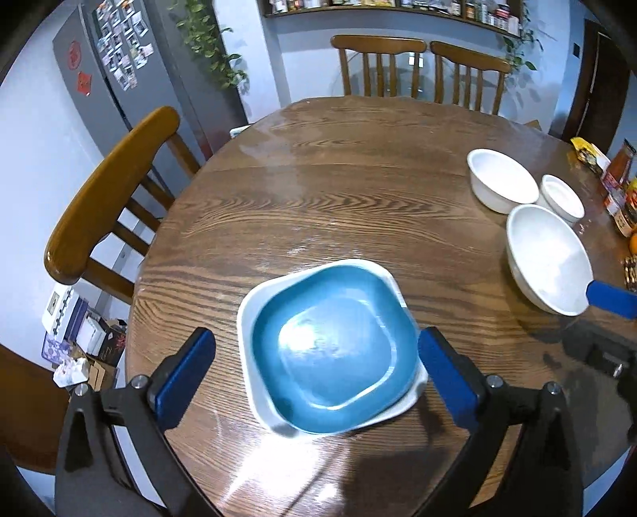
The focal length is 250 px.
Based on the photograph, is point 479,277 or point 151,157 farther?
point 151,157

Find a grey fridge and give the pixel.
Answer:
[120,80]

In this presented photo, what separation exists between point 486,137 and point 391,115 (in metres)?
0.22

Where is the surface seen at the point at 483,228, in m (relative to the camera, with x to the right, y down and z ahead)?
(0.213, -0.042, 0.264)

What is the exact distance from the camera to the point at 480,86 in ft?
2.59

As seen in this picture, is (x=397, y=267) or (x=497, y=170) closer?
(x=397, y=267)

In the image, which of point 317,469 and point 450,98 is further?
point 450,98

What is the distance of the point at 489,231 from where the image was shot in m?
0.26

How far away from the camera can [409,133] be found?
398 mm

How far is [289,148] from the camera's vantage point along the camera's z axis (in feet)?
1.33

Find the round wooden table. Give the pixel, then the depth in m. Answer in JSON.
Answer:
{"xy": [339, 179], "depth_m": 0.339}

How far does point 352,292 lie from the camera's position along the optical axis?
220 millimetres

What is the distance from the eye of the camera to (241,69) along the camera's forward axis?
97.0cm

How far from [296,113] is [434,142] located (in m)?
0.32

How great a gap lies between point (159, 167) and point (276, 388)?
1.41 metres

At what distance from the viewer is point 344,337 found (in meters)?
0.20

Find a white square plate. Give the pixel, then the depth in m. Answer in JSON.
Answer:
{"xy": [247, 314], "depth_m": 0.204}

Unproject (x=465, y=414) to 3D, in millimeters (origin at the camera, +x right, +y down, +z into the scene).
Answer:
(49, 52, 60)

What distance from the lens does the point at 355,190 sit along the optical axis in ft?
1.06

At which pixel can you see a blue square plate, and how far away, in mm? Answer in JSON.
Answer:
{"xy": [335, 346], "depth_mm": 201}

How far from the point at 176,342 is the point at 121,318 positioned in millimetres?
1397
